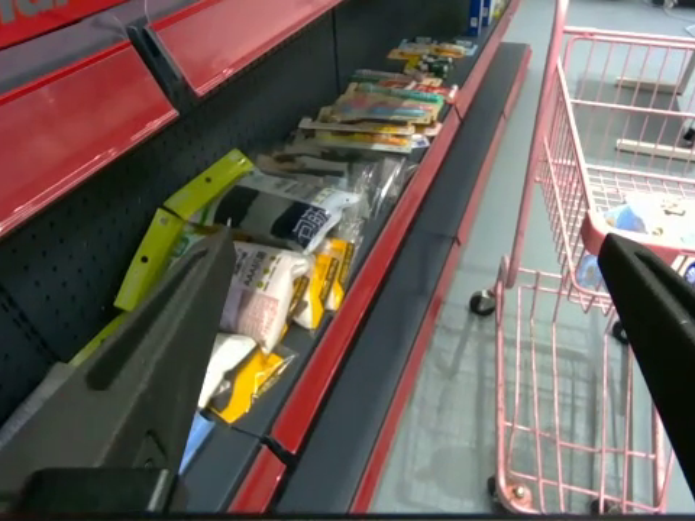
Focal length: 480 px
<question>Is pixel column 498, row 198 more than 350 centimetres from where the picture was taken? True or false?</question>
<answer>False</answer>
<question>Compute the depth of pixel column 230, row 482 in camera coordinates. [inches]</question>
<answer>The camera is 19.4 inches from pixel column 230, row 482.</answer>
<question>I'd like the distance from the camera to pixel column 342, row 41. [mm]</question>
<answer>The camera is 1161 millimetres from pixel column 342, row 41.</answer>
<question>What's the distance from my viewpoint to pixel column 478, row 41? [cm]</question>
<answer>136.8 centimetres, roughly.</answer>
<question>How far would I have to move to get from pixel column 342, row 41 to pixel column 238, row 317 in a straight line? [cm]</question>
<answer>Roughly 83.5 centimetres in a straight line.</answer>
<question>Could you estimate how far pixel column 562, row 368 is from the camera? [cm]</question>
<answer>Estimated at 113.7 centimetres.</answer>
